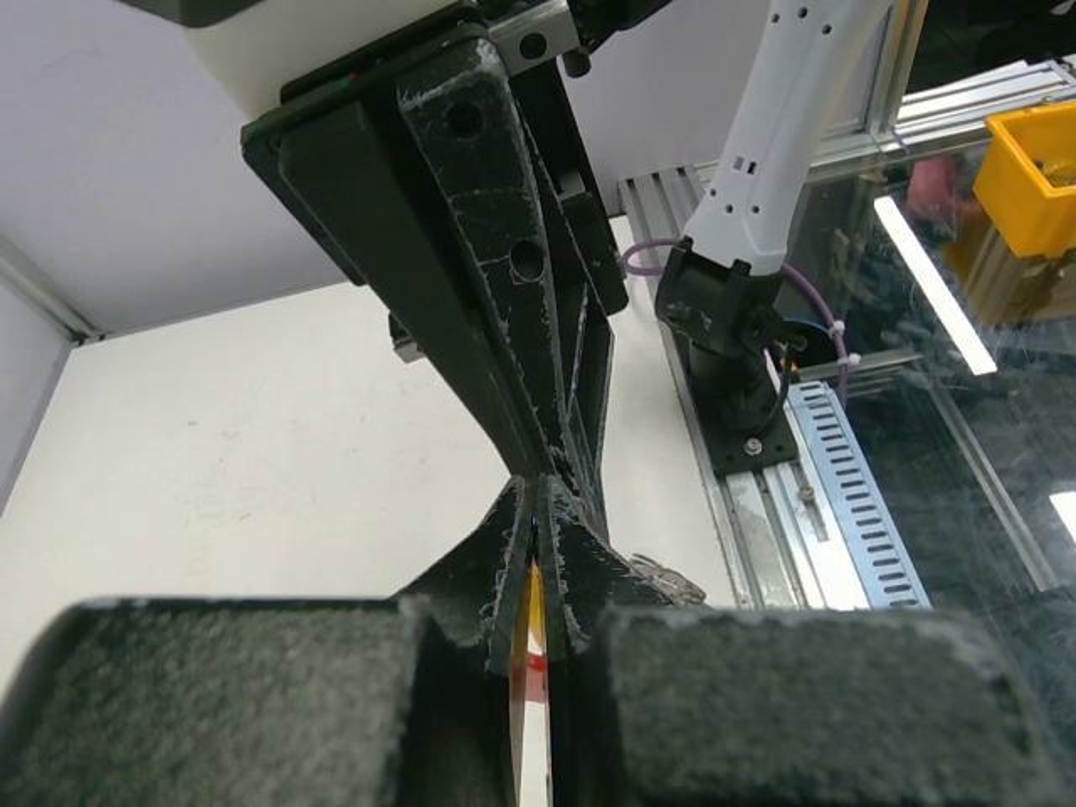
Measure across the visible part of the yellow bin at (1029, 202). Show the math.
Actual size: about 13.1 cm
Edges: (1025, 110), (1025, 256)
Size in pixels = 256 - 110 = 146 px
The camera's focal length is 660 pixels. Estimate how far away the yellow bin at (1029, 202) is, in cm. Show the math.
Depth = focal length * actual size / size in pixels = 660 * 13.1 / 146 = 59.2 cm
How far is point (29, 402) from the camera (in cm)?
77.2
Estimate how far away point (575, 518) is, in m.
0.116
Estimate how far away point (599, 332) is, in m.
0.205
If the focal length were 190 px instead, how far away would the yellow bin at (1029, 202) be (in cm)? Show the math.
Depth = focal length * actual size / size in pixels = 190 * 13.1 / 146 = 17.0 cm
